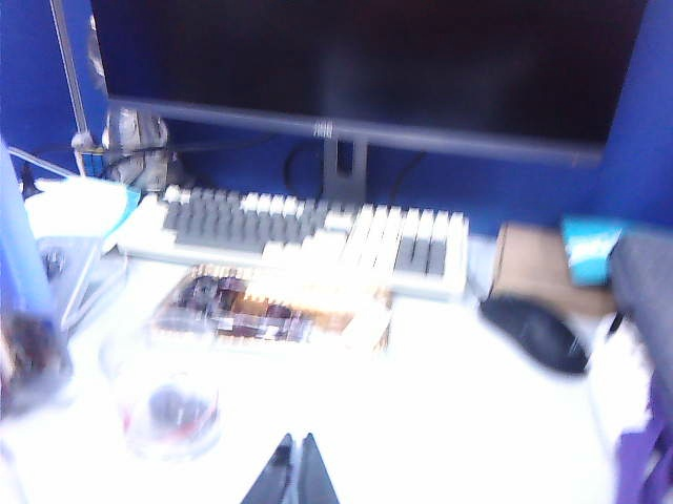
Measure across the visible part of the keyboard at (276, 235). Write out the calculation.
Real size ~ 45.8 cm
Opposite edges: (128, 218), (465, 258)
Apparent size = sqrt((465 - 128)**2 + (258 - 218)**2) = 339 px
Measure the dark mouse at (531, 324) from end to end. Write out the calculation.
Real size ~ 11.1 cm
Opposite edges: (495, 295), (584, 368)
Apparent size = sqrt((584 - 495)**2 + (368 - 295)**2) = 115 px
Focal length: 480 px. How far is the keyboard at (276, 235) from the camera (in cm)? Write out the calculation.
Distance = focal length * real size / apparent size = 480 * 45.8 / 339 = 64.8 cm
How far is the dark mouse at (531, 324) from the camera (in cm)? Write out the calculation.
Distance = focal length * real size / apparent size = 480 * 11.1 / 115 = 46.3 cm
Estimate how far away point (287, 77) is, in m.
0.58
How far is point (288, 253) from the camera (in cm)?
59.3
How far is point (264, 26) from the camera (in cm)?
55.9
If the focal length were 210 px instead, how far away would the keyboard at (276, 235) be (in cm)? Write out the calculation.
Distance = focal length * real size / apparent size = 210 * 45.8 / 339 = 28.4 cm
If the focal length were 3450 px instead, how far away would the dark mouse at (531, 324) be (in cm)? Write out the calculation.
Distance = focal length * real size / apparent size = 3450 * 11.1 / 115 = 333.0 cm
